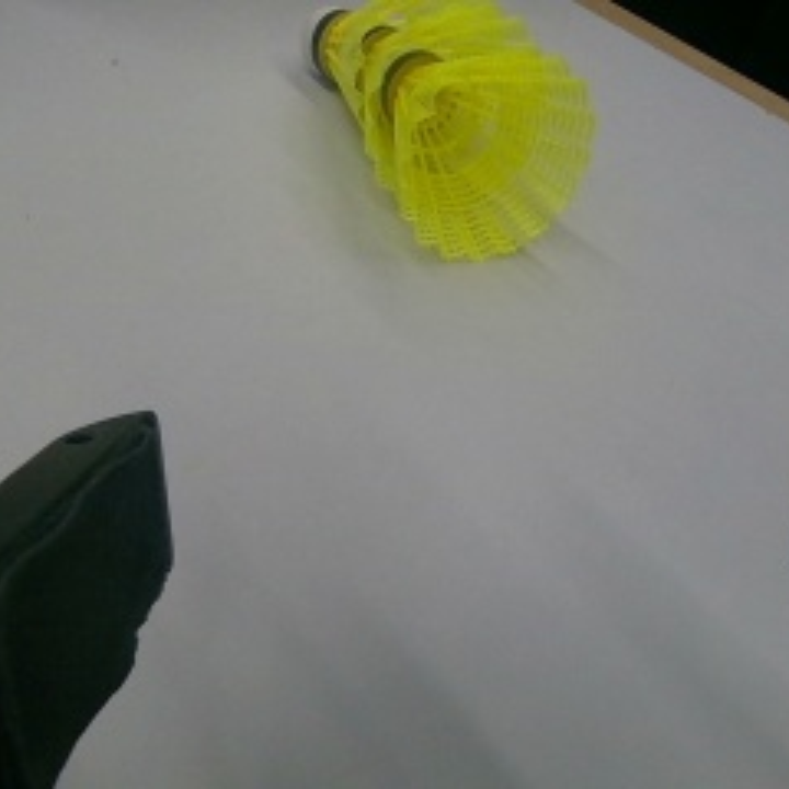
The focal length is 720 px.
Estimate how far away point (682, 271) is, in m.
0.252
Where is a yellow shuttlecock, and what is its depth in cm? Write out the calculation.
Position in the image: (468, 106)
Opposite edges: (371, 159), (551, 56)
Size in pixels = sqrt((551 - 371)^2 + (159 - 56)^2) = 207 px
Physical size: about 6.2 cm
Distance from the camera = focal length * physical size / size in pixels = 720 * 6.2 / 207 = 21.6 cm
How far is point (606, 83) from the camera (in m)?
0.357
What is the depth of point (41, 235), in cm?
19.3
